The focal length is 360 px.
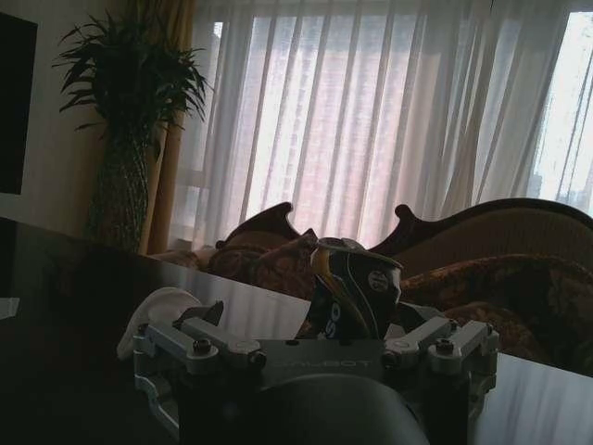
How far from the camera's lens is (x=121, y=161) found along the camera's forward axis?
196.6cm

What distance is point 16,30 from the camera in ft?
6.240

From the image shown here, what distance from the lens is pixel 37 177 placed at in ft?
7.794

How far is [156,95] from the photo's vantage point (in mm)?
1913

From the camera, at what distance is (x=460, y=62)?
207.3 centimetres

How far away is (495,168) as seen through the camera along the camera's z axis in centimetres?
202.4

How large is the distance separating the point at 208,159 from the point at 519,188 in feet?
6.572

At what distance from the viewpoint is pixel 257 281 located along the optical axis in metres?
1.388

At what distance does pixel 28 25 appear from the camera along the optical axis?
1936 mm

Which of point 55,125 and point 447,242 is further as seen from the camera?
point 55,125

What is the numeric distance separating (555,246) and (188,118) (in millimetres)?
2384

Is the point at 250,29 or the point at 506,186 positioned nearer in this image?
the point at 506,186

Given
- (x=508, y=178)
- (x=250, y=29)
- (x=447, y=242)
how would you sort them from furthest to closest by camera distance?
(x=250, y=29) > (x=508, y=178) > (x=447, y=242)

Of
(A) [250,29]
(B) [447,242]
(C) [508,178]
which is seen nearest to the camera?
(B) [447,242]

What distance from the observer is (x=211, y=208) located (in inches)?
104.04

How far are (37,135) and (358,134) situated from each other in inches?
81.68

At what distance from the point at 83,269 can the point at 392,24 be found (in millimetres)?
2354

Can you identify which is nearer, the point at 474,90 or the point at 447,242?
the point at 447,242

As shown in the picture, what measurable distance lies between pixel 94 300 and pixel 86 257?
16.8 centimetres

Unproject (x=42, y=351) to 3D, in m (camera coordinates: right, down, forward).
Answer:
(-0.159, 0.080, 0.228)

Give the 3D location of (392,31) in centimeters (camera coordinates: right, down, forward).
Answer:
(61.1, -119.1, 219.8)

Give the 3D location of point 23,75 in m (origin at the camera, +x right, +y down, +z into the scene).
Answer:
(-1.459, -0.815, 1.945)

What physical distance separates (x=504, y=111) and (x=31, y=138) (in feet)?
9.467
